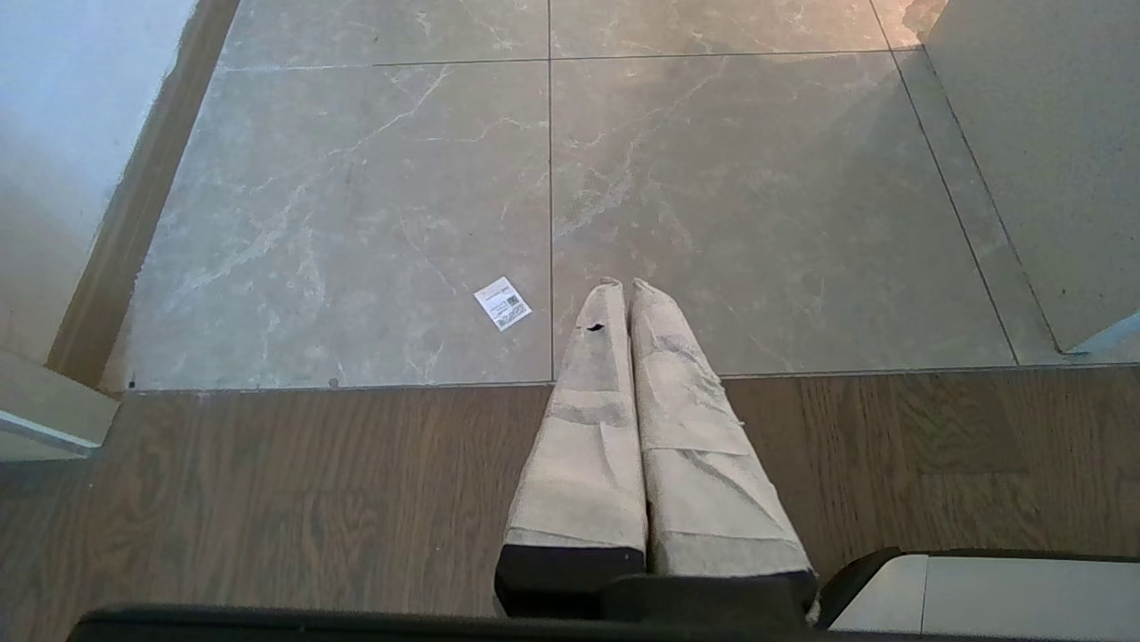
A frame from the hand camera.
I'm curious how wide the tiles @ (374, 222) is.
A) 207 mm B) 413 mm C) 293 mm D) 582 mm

D

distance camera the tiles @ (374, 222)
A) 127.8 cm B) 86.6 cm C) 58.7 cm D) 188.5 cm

B

